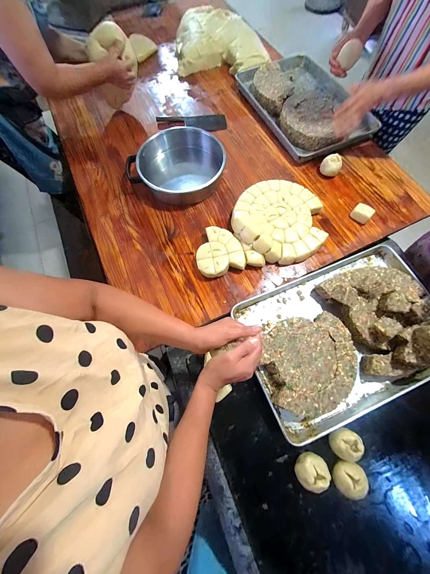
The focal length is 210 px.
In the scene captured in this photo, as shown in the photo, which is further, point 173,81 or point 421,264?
point 173,81

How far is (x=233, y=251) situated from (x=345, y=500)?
0.723 metres

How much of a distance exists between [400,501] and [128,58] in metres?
1.650

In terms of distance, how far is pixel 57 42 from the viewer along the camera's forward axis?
769mm

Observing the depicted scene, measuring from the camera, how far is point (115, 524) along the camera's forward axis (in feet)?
0.626

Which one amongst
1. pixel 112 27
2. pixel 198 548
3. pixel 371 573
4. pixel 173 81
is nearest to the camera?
pixel 371 573

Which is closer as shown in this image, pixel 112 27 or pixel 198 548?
pixel 198 548

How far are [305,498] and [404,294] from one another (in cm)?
60.1

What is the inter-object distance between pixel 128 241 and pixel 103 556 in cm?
74.1

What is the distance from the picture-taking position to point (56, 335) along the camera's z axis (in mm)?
231

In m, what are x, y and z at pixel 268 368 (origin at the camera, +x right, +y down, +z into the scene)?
(0.150, 0.229, 0.582)

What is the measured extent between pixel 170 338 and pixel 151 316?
53 millimetres

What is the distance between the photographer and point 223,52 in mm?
1068

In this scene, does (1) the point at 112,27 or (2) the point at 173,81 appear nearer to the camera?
(1) the point at 112,27

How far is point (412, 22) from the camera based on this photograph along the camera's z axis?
26.47 inches

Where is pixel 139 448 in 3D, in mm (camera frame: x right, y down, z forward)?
(-90, 194, 249)

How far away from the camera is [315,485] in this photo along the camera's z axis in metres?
0.494

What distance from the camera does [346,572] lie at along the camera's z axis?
48.2 centimetres

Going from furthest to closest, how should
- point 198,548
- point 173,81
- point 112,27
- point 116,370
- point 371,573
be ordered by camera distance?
1. point 173,81
2. point 112,27
3. point 198,548
4. point 371,573
5. point 116,370

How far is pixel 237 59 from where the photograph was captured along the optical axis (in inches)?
40.67

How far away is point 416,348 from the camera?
1.794 feet

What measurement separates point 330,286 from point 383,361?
250 mm

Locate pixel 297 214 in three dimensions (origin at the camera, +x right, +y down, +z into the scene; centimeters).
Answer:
(28.4, -24.9, 71.5)
